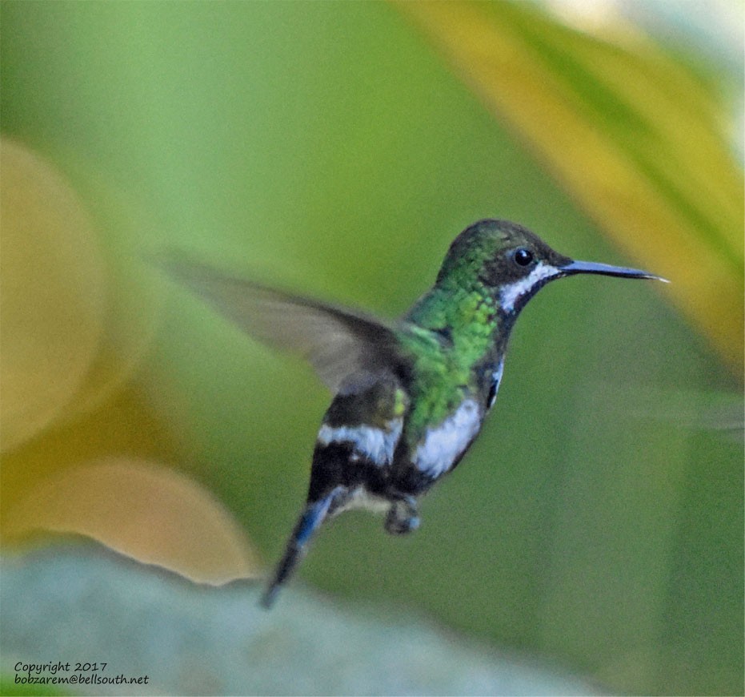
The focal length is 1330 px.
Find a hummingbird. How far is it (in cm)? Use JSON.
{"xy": [398, 371], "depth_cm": 17.6}
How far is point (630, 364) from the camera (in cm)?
23.8
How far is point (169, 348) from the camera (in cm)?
21.3
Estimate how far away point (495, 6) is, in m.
0.17
